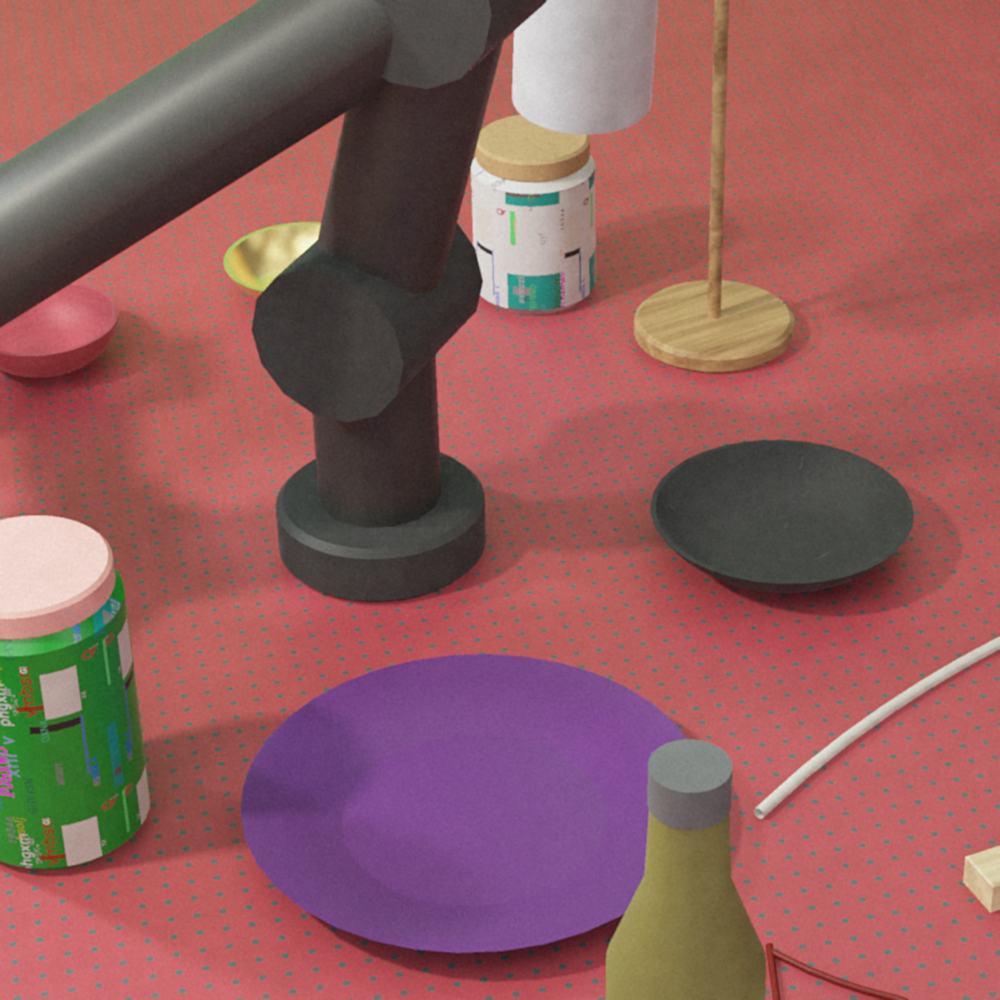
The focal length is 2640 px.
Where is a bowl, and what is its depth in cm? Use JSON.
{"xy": [782, 514], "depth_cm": 147.8}
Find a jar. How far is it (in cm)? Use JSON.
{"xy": [533, 216], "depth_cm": 164.1}
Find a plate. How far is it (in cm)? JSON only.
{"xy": [459, 802], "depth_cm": 127.4}
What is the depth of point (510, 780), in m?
1.287
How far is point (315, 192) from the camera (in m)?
1.840
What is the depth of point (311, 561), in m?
1.419
